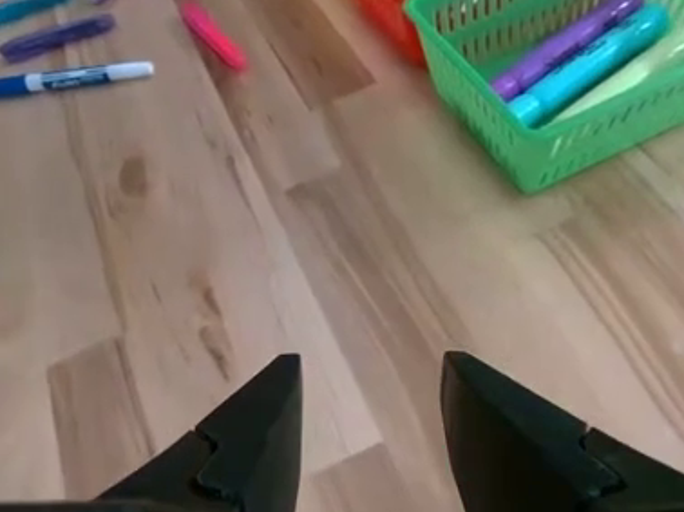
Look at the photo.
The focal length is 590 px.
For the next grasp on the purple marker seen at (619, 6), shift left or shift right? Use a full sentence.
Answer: Compared with the jaws, the purple marker seen at (619, 6) is off to the right.
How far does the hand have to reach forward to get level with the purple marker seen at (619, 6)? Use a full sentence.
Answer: The forward offset of the purple marker seen at (619, 6) from the gripper's fingertips along the approach axis is 0.248 meters.
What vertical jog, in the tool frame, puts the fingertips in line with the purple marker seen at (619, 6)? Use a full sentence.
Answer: The gripper's vertical error to the purple marker seen at (619, 6), expressed in its own frame, is 0.081 meters up.
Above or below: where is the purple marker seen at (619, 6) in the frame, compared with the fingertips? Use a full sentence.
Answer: The purple marker seen at (619, 6) appears above the fingertips in the frame.
